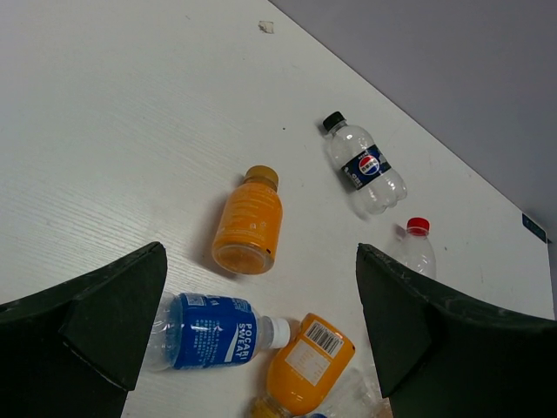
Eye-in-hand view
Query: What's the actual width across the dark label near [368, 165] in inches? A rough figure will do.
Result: The width across the dark label near [368, 165] works out to 2 inches.
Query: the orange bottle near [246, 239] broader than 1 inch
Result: yes
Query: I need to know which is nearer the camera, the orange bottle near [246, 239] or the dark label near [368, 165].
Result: Between the orange bottle near [246, 239] and the dark label near [368, 165], the one more in the foreground is the orange bottle.
